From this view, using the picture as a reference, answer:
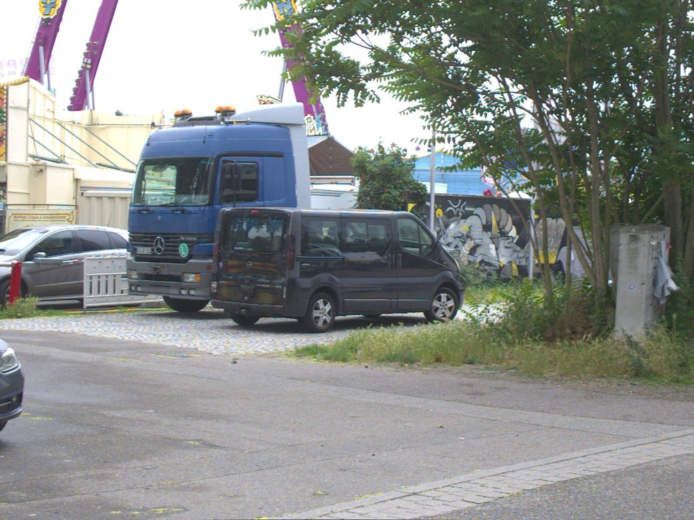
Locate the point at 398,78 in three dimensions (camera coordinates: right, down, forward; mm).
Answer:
(687, -2395, 19685)

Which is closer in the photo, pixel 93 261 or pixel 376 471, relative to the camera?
pixel 376 471

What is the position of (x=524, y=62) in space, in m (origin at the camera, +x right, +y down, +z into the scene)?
(1.98, -2.20, 16.61)

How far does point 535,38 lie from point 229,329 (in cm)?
805

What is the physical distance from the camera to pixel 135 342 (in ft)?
67.4

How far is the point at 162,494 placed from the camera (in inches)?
369

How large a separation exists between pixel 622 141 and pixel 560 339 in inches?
98.7

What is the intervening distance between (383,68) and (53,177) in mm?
18611

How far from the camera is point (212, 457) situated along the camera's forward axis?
1072 cm

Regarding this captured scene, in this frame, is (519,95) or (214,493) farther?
(519,95)

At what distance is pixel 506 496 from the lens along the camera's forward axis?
9.20 m

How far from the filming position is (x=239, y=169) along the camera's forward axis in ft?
83.5

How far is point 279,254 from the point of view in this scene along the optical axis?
75.4 ft

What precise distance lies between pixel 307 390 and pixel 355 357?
2.88 meters

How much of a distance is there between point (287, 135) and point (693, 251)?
406 inches

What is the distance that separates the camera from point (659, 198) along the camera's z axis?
1902 cm

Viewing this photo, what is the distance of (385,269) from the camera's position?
2402 centimetres

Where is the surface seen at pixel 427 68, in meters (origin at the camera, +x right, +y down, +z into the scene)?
(1.07, -2.52, 19.65)

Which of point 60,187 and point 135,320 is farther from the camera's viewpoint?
point 60,187

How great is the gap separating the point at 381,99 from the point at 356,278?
6.68m

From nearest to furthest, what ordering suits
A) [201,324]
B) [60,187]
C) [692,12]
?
[692,12]
[201,324]
[60,187]

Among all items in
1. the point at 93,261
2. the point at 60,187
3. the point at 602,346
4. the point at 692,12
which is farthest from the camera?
the point at 60,187

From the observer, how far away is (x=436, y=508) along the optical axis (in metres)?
8.97
